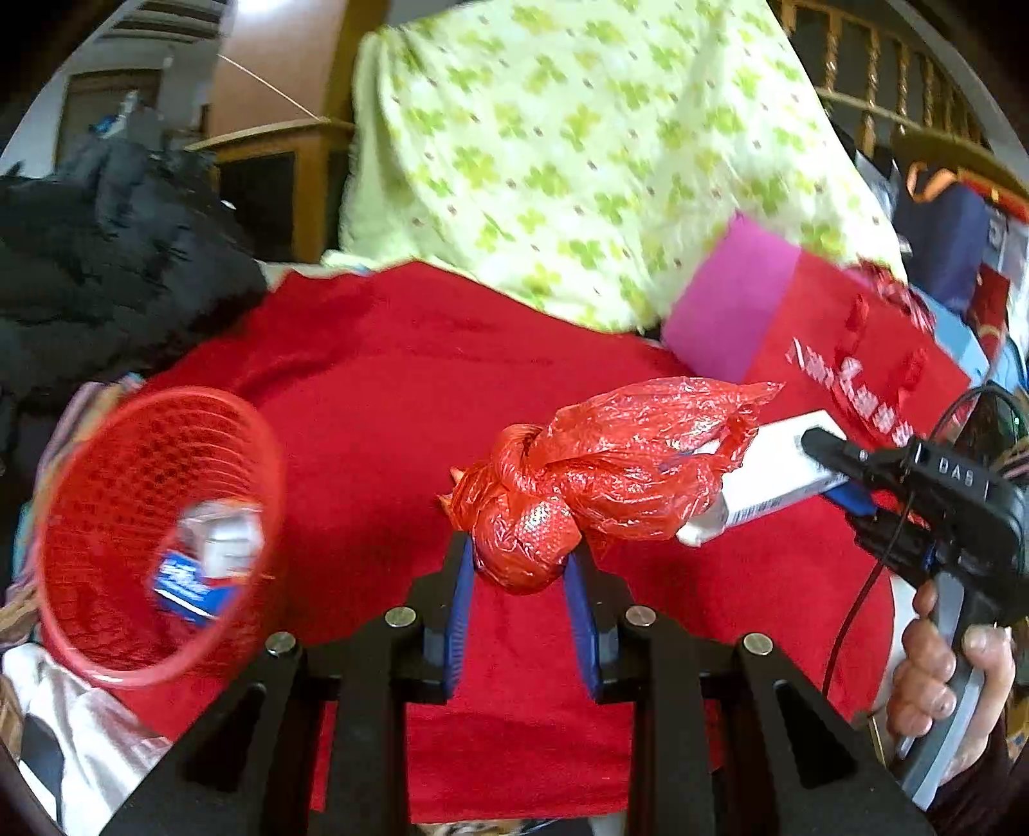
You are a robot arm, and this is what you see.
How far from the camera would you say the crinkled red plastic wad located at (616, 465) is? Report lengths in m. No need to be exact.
0.11 metres from the camera.
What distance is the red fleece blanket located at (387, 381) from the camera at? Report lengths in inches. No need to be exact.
It's roughly 21 inches from the lens.
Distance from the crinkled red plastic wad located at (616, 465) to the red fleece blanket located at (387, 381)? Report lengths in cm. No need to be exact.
Close to 49 centimetres.
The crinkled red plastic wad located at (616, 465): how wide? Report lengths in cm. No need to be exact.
Just about 5 centimetres.
